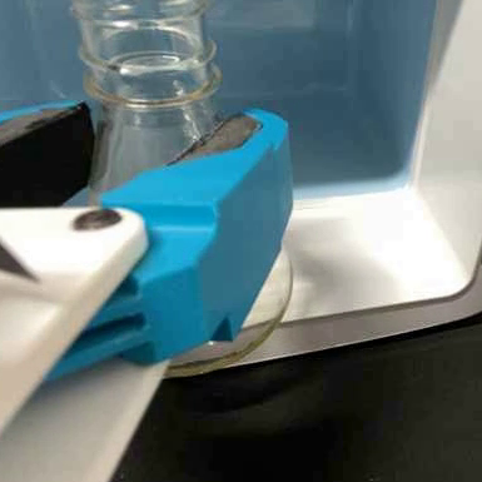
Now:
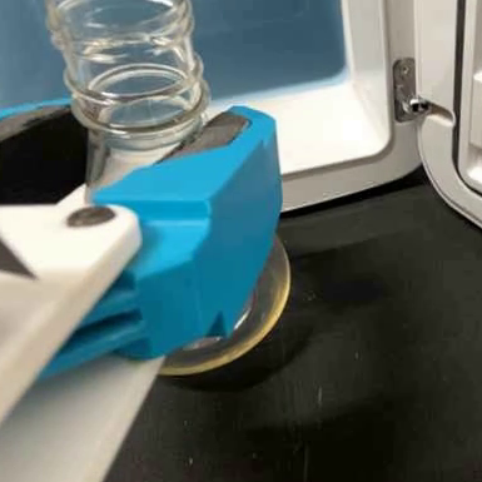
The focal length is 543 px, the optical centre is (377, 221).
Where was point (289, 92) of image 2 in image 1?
[338, 190]
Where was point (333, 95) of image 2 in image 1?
[390, 204]
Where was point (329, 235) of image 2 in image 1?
[390, 387]
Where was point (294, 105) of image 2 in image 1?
[346, 211]
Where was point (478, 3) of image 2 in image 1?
out of view
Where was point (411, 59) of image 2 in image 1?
out of view
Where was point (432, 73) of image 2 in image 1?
out of view
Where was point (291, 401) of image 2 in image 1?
out of view
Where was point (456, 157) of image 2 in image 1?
out of view
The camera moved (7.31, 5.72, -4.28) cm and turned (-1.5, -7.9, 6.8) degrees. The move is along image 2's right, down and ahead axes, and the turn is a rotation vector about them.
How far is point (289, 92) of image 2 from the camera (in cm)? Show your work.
In image 1: (338, 190)
Lens distortion: small
With the camera's turn undone = (338, 190) rotated by (1.5, 7.9, -6.8) degrees = (409, 176)
Shift in x = 409 − 289 = 120 px
Pixels from centre = 409 − 377 = 32 px
Depth = (focal length × move right − pixels from centre × move ahead) / shift = (543 × 7.31 − 32 × (-4.28)) / 120 = (3969.33 − (-136.96)) / 120 = 4106.29 / 120 = 34.2 cm
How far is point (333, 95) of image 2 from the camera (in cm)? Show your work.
In image 1: (390, 204)
Lens distortion: small
With the camera's turn undone = (390, 204) rotated by (1.5, 7.9, -6.8) degrees = (463, 184)
Shift in x = 463 − 333 = 130 px
Pixels from centre = 463 − 377 = 86 px
Depth = (focal length × move right − pixels from centre × move ahead) / shift = (543 × 7.31 − 86 × (-4.28)) / 130 = (3969.33 − (-368.08)) / 130 = 4337.41 / 130 = 33.4 cm
